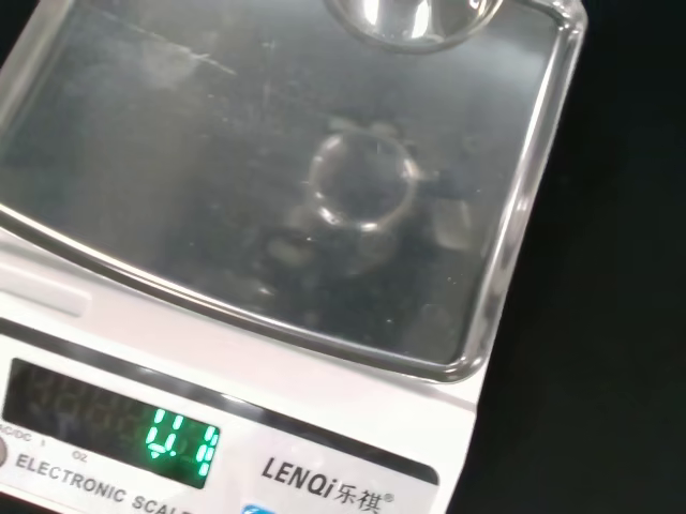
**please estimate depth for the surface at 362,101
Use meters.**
0.240 m

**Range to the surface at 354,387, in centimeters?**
22.3 cm

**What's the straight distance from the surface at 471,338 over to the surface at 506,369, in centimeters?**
8.0 cm

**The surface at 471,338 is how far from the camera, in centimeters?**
21.4 cm

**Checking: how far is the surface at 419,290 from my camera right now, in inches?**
8.6 in

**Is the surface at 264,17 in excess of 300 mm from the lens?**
no

